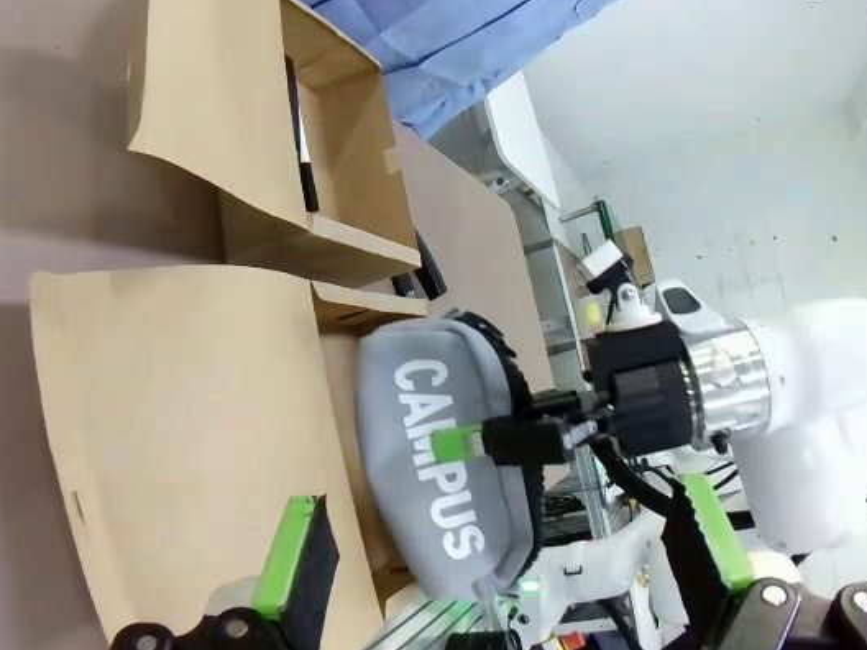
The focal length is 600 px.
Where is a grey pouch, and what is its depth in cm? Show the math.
Pixel: (462, 519)
Opposite edges: (428, 319), (473, 597)
Apparent size = sqrt((473 - 428)**2 + (597 - 319)**2) = 282 px
True size ~ 20.5 cm
Distance from the camera = focal length * true size / apparent size = 600 * 20.5 / 282 = 43.6 cm
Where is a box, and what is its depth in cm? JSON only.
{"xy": [217, 30], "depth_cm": 30.6}
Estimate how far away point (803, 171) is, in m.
2.963
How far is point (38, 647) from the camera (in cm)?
22.3
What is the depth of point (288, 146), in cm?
40.4
